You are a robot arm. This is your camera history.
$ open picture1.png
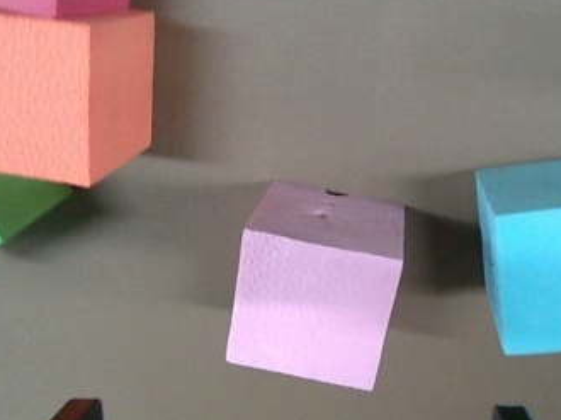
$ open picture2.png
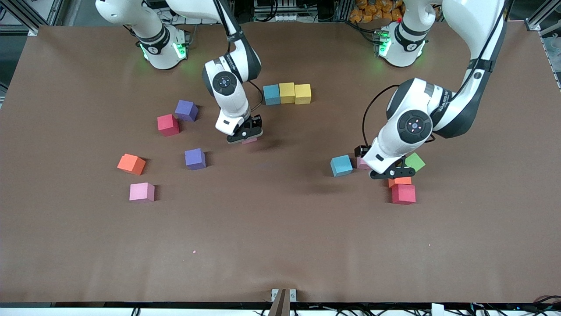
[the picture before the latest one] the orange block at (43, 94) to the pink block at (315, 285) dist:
0.120 m.
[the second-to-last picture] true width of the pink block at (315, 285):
0.060 m.
